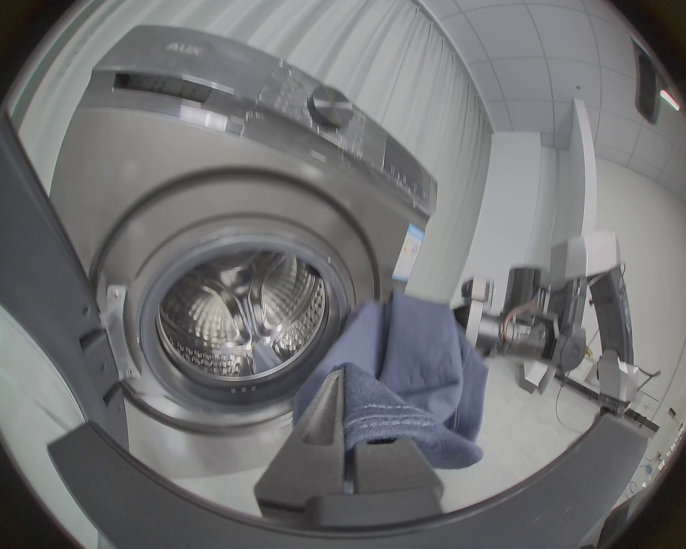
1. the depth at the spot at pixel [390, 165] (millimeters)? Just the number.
268
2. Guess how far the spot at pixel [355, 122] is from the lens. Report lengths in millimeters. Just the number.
216
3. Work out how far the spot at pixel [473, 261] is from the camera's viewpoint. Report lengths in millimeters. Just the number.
2161
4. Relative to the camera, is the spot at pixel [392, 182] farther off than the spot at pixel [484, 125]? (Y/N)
N
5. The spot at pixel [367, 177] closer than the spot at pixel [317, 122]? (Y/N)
N
